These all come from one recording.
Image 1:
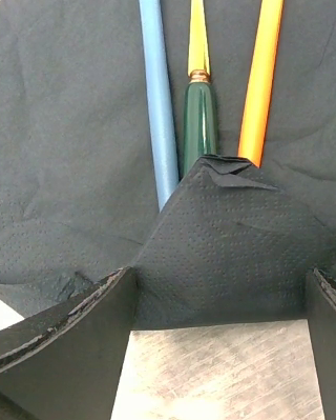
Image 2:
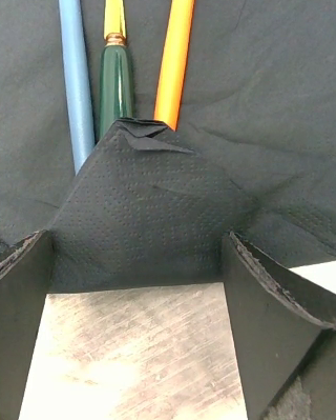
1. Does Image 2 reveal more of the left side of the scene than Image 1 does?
no
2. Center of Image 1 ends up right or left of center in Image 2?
left
